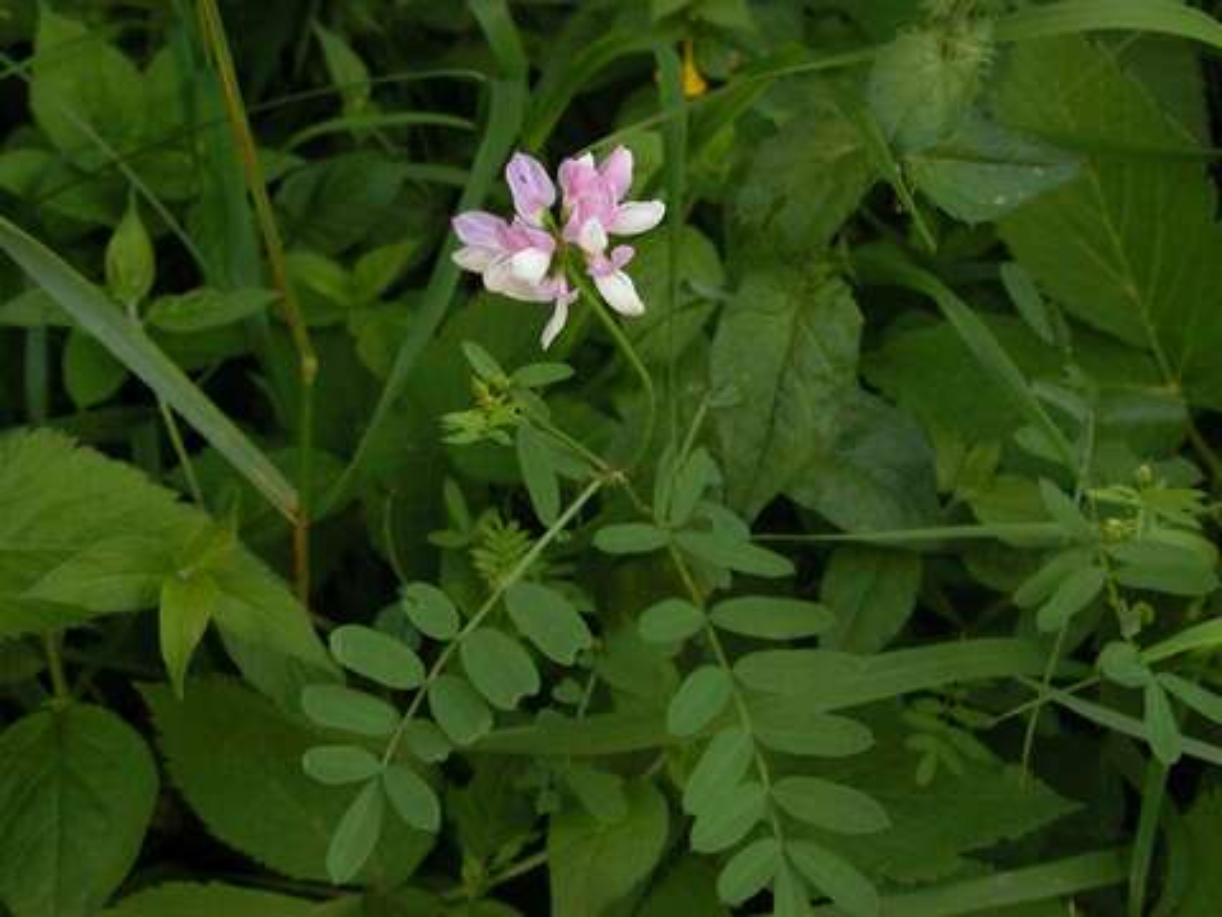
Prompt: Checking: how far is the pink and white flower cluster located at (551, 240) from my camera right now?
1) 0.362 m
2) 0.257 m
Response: 1)

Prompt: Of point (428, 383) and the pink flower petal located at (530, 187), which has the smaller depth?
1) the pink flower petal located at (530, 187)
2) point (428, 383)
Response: 1)

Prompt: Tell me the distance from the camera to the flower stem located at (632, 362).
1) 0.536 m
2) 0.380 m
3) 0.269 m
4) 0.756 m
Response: 2)

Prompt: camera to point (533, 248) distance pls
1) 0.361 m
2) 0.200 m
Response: 1)

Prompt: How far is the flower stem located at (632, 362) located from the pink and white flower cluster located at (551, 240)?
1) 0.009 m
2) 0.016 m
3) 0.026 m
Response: 3)

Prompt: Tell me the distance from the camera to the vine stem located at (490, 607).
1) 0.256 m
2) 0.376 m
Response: 2)

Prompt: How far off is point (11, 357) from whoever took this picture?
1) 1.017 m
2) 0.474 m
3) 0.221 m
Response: 2)

